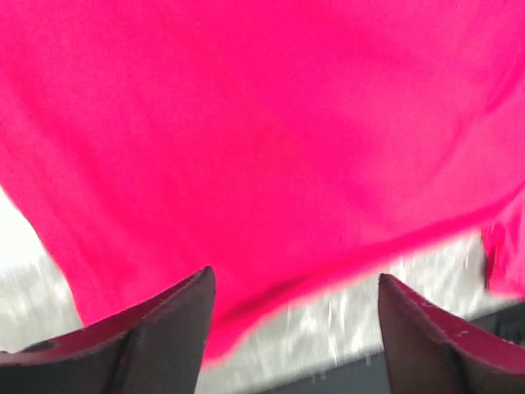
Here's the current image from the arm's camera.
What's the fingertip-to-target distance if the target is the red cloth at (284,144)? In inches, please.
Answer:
That's about 5.9 inches.
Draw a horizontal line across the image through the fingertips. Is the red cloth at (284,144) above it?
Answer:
Yes.
